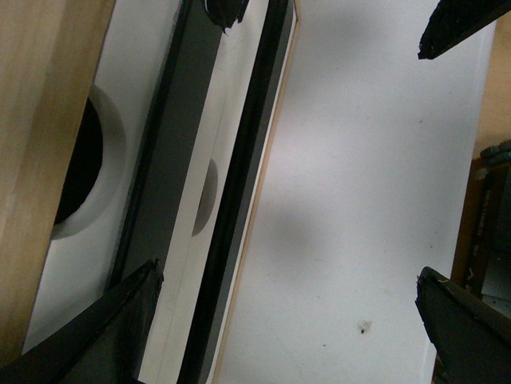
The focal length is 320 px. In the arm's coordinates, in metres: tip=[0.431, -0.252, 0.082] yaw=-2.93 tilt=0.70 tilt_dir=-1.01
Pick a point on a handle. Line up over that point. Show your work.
Handle: pixel (160, 159)
Spot straight below the gripper: (319, 249)
Offset right in the picture: about -0.037 m
Offset up in the picture: about 0.032 m
Picture right, in the arm's axes = (cos(yaw), sin(yaw)) = (cos(-2.93), sin(-2.93)) = (-0.978, -0.210)
Picture up, in the arm's axes = (-sin(yaw), cos(yaw)) = (0.210, -0.978)
Move = offset right * picture right + offset up * picture up = -0.037 * (-0.978, -0.210) + 0.032 * (0.210, -0.978) = (0.043, -0.024) m
Target = tip + move = (0.431, -0.252) + (0.043, -0.024) = (0.474, -0.276) m
Distance to move = sqrt(0.043^2 + (-0.024)^2) = 0.049 m
Lined up before moving (within 0.02 m)? 0.049 >= 0.02, so no
